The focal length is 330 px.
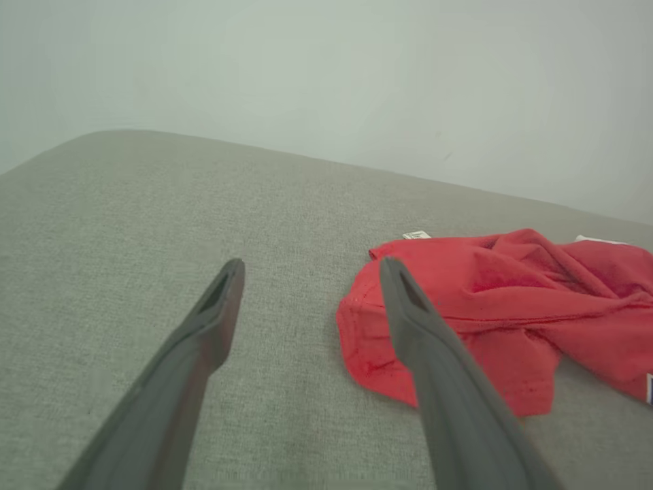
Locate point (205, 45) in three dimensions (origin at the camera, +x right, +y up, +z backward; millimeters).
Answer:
(-202, 335, -548)

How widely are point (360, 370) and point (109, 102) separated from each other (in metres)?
0.67

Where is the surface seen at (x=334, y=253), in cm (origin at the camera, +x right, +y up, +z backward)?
(0.6, -0.7, -27.0)

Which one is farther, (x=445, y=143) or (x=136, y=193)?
(x=445, y=143)

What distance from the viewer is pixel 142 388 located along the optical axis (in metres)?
0.06

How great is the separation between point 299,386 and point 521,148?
2.169 feet

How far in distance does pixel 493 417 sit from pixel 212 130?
66.2 centimetres

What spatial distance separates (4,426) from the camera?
136 mm

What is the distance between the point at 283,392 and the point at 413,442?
0.07 metres

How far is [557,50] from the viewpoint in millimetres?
563

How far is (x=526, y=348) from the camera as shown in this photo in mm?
191

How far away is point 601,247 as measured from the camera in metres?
0.29

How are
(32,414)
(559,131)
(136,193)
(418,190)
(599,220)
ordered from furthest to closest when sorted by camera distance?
(559,131), (599,220), (418,190), (136,193), (32,414)

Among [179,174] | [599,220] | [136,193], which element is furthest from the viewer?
[599,220]

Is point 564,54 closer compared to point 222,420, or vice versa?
point 222,420

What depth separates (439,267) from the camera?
209 mm

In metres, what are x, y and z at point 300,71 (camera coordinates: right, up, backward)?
(-0.044, 0.298, -0.574)

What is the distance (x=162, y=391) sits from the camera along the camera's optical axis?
6.2 centimetres

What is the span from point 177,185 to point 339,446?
273mm

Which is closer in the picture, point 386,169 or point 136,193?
point 136,193

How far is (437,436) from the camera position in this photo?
67mm

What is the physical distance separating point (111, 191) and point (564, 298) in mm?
375

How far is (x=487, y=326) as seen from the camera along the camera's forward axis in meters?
0.20
